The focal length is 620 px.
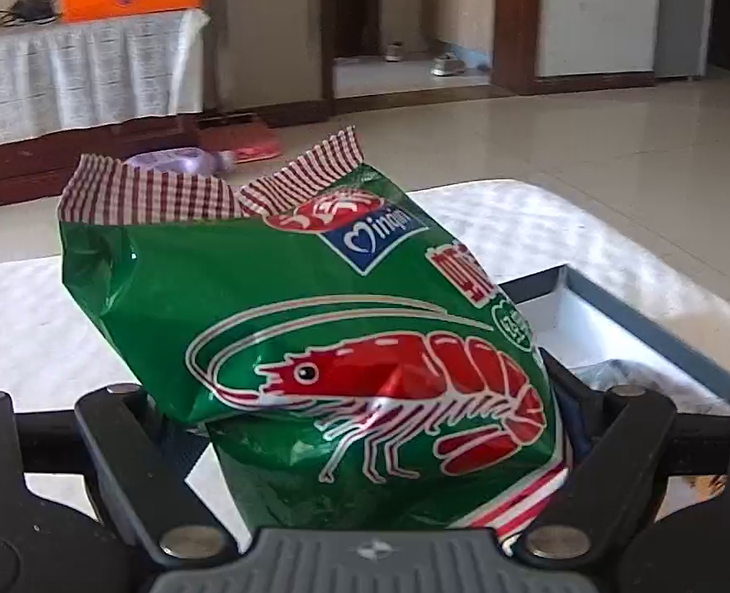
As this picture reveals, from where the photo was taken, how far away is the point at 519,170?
2146 mm

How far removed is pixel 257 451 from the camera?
0.106 meters

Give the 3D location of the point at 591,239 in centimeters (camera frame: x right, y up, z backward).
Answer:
(18.6, 4.3, -48.3)

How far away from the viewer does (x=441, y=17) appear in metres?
3.495

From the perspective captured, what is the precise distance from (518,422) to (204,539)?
6.3cm

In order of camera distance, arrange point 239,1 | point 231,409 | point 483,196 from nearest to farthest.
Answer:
point 231,409 < point 483,196 < point 239,1

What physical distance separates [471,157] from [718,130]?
1.410 metres

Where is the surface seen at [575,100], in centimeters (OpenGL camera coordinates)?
(110.5, 100.7, -298.6)

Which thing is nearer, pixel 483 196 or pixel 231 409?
pixel 231 409

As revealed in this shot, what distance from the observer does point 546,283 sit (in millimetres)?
388

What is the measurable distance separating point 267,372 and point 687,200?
2.178 m

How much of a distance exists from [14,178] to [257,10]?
1160 millimetres

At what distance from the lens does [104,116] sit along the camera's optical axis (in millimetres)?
1831

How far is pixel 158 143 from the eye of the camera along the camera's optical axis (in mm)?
1952

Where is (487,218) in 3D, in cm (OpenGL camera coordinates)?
(10.6, 6.6, -52.3)

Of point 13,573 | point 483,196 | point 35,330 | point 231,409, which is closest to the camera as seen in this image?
point 13,573

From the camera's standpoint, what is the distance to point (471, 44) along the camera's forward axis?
3322mm

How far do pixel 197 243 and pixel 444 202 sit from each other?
1.527ft

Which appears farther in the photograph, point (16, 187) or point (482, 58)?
point (482, 58)

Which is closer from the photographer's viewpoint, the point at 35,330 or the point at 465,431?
the point at 465,431

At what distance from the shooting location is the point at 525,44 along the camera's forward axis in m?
2.862

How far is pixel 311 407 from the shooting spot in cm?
10.3

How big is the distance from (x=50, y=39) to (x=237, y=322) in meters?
1.964
